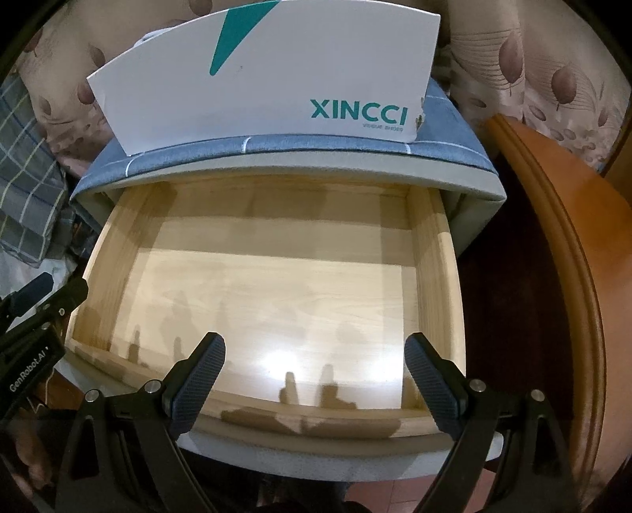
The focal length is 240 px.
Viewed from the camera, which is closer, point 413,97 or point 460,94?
point 413,97

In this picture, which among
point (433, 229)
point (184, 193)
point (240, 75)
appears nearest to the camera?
point (240, 75)

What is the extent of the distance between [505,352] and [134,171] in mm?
415

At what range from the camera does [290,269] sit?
27.5 centimetres

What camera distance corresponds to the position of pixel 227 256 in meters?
0.284

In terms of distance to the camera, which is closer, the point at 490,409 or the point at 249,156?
the point at 490,409

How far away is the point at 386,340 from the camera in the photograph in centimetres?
23.8

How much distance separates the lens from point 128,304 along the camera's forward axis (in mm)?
254

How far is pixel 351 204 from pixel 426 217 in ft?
0.350

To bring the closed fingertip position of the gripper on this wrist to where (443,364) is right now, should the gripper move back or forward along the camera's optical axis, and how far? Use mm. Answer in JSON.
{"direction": "back", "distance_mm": 51}

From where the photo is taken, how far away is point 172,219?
312 mm

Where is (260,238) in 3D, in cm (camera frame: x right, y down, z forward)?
(-6.9, -3.6, 29.4)

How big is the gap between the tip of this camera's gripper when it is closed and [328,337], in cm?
11.8

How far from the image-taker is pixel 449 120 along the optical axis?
190mm

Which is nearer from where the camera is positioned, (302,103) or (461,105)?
(302,103)

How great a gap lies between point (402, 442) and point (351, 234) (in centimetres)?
23.2

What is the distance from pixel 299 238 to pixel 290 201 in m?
0.061

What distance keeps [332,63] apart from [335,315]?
8.92 inches

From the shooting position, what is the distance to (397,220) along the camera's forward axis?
0.303 metres

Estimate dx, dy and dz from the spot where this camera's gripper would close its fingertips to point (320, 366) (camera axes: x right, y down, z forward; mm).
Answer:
(2, 62, 99)

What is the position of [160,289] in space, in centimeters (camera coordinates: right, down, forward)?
(-20.0, 2.8, 26.4)

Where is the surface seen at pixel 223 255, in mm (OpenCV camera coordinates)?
(-115, -14, 284)

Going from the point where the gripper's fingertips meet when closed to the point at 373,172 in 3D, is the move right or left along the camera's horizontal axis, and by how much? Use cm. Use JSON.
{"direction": "right", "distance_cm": 3.9}

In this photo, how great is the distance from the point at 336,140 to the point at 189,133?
12.8 cm

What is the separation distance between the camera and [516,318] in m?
0.186

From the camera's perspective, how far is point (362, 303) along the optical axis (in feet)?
0.843

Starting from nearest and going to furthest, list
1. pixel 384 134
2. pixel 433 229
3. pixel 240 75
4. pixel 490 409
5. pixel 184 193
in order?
pixel 490 409
pixel 240 75
pixel 384 134
pixel 433 229
pixel 184 193
